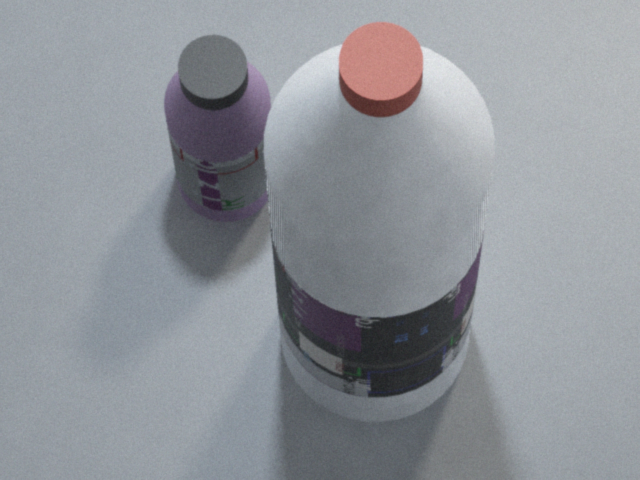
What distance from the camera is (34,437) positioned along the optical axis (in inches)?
46.20

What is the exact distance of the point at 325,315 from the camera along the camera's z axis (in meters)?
1.043

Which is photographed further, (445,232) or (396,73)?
(445,232)

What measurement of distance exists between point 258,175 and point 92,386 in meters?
0.125

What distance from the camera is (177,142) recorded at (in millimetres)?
1136

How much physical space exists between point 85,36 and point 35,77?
0.032 m

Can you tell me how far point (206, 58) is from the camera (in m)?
1.096

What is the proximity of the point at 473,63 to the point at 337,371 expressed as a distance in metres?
0.200

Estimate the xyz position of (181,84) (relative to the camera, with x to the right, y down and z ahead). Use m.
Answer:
(-0.060, -0.067, 1.097)

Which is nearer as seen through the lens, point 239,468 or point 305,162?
point 305,162

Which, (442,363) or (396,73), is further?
(442,363)

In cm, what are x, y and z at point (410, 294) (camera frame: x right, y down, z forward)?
(3.6, 2.2, 100.7)

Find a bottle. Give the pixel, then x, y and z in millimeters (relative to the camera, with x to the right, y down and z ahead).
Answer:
[377,221], at (21, -7, 944)

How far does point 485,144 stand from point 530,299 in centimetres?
24.3

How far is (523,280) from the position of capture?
1196 mm

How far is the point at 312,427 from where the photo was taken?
1173mm

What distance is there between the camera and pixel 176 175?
1.196 m

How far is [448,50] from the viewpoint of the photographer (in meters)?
1.237
